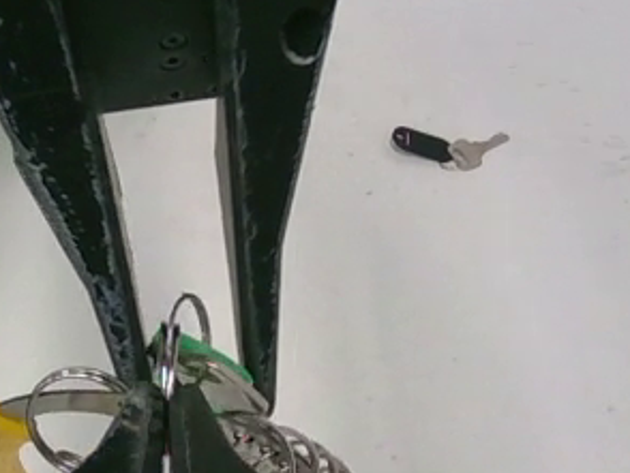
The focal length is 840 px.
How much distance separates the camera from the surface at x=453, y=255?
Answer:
59.2 cm
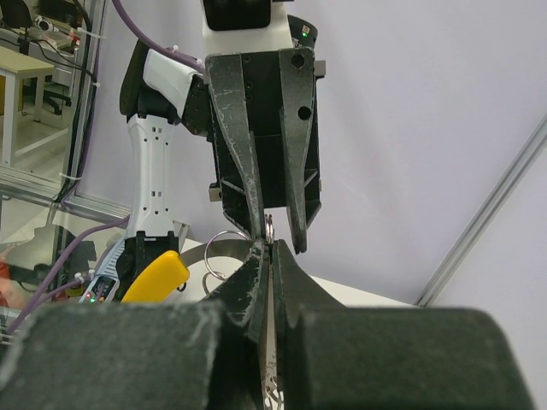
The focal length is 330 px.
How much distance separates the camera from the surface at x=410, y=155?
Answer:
80.8 cm
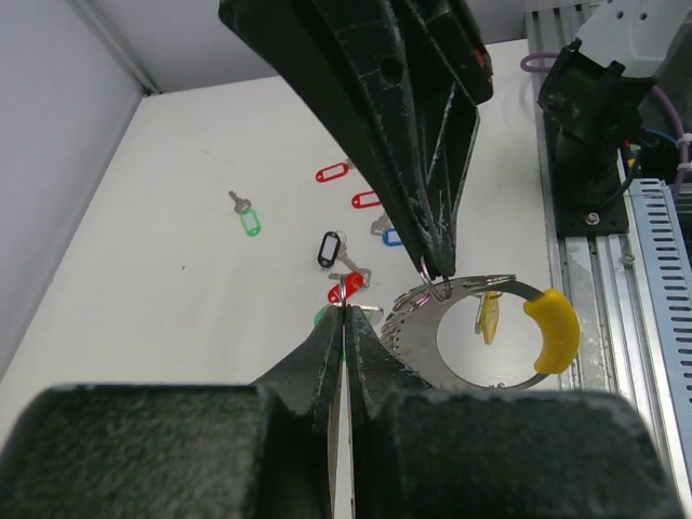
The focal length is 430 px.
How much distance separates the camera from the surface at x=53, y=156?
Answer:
68.3 cm
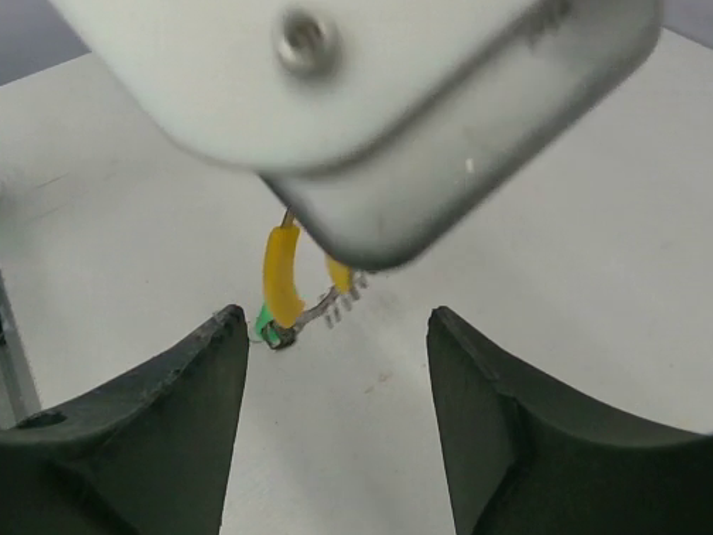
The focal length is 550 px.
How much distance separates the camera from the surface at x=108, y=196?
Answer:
49.0 cm
